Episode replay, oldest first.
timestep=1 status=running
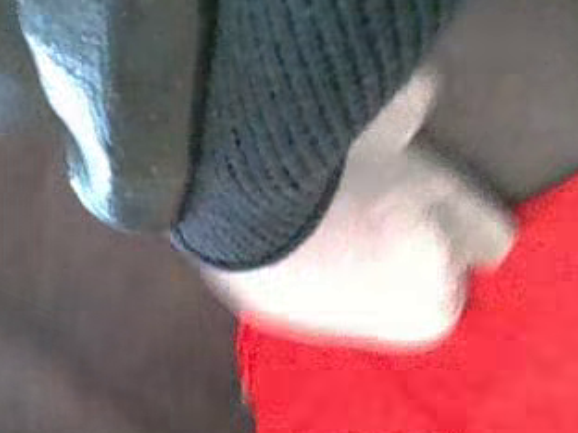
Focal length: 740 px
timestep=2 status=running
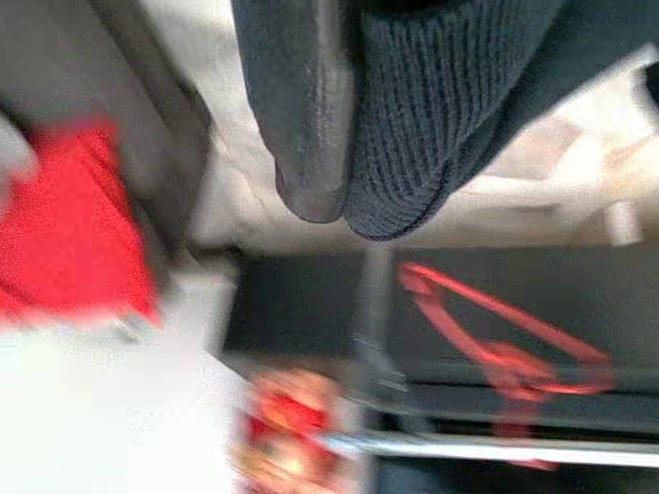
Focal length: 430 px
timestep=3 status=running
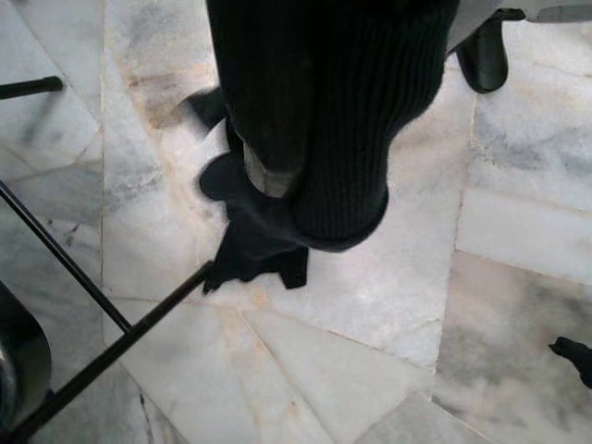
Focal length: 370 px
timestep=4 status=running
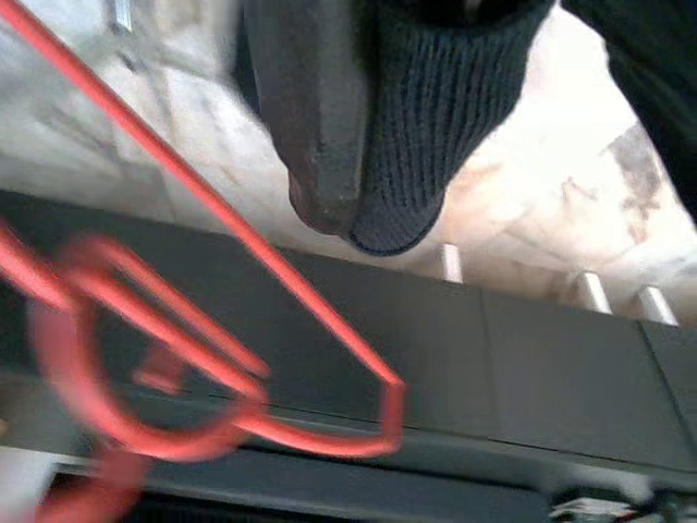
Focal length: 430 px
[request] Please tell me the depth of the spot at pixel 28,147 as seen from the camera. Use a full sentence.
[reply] Seen from the camera, the spot at pixel 28,147 lies at a depth of 0.918 metres.
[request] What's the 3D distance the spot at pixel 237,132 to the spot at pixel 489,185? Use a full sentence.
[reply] The direct distance between the spot at pixel 237,132 and the spot at pixel 489,185 works out to 0.547 metres.
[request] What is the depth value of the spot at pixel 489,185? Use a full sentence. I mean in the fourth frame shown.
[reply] The camera is separated from the spot at pixel 489,185 by 0.951 metres.
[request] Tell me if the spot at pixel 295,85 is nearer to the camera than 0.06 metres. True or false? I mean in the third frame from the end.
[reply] false
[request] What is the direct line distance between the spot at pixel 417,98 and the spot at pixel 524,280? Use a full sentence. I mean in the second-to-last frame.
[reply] The real-world distance between the spot at pixel 417,98 and the spot at pixel 524,280 is approximately 0.683 metres.
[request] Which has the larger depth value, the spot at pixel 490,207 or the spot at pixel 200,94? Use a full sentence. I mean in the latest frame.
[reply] As for the spot at pixel 490,207 and the spot at pixel 200,94, the farther away is the spot at pixel 490,207.
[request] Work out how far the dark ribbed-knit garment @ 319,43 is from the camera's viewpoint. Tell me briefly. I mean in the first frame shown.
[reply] The dark ribbed-knit garment @ 319,43 sits 0.078 metres from the camera.
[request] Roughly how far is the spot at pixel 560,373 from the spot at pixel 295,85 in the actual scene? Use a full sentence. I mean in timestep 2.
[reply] The 3D distance between the spot at pixel 560,373 and the spot at pixel 295,85 comes to 1.060 metres.
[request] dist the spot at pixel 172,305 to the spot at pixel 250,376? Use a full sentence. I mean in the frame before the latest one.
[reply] The spot at pixel 250,376 lies at a distance from the spot at pixel 172,305 of about 0.222 metres.
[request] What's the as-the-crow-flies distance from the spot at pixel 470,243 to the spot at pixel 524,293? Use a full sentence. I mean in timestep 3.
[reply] A string stretched from the spot at pixel 470,243 to the spot at pixel 524,293 would measure 0.132 metres.
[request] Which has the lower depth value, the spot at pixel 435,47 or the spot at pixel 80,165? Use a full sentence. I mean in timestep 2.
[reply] Measured from the camera, the closer of the spot at pixel 435,47 and the spot at pixel 80,165 is the spot at pixel 435,47.
